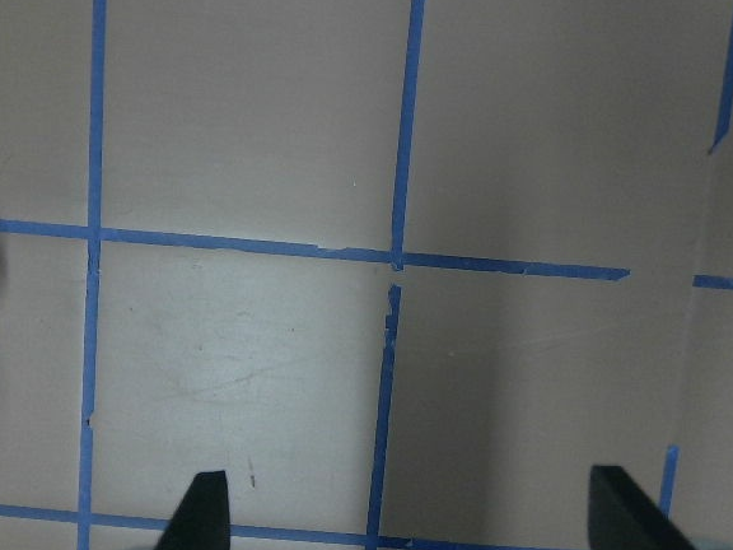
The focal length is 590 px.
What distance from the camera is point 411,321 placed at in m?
0.47

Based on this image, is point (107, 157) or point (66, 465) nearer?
point (107, 157)

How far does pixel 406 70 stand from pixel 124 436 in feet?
1.21

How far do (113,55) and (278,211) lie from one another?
17.1 cm

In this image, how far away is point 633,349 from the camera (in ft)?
1.57

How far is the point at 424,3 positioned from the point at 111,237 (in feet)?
0.99

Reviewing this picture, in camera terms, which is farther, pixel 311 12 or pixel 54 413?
pixel 54 413

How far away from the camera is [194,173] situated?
45.8 centimetres

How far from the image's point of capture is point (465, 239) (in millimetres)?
466

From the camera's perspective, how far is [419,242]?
1.528ft

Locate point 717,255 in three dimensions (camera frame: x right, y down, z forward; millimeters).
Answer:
(278, -16, 470)

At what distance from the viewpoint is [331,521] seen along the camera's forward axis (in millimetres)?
493

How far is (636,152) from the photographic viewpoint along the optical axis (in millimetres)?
459

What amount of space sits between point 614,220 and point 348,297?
21.8 centimetres

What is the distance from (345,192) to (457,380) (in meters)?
0.17

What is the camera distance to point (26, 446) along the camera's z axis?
1.584ft

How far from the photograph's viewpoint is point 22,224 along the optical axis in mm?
461

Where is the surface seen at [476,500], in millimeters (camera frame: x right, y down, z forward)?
(91, 187, 493)

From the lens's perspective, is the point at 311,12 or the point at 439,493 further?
the point at 439,493

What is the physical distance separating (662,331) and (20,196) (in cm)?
52.0

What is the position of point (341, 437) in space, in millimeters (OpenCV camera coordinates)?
(-20, 133, 485)
